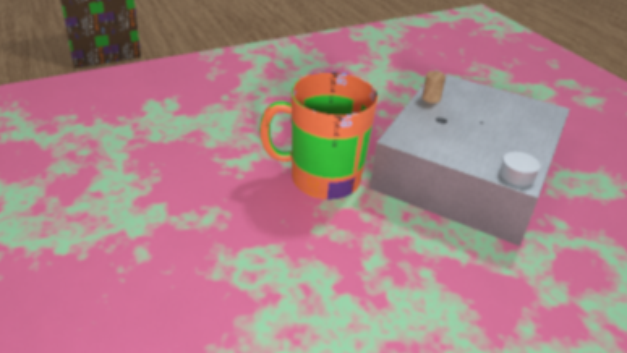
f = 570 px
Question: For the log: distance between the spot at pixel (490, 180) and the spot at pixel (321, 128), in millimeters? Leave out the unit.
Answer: 144

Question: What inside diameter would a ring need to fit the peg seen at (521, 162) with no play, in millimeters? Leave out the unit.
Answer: 28

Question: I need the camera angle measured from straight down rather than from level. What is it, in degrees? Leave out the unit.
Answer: 51

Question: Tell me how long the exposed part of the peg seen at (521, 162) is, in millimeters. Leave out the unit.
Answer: 14

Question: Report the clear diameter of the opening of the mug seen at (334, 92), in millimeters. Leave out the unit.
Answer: 74

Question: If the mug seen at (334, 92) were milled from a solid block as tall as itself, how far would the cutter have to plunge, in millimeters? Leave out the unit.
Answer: 93

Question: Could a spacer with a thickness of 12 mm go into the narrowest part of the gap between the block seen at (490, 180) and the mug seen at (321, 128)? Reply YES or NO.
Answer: NO

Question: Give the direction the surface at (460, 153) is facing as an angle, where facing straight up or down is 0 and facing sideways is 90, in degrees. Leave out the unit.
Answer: 0

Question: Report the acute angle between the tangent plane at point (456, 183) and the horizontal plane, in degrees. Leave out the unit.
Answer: 90

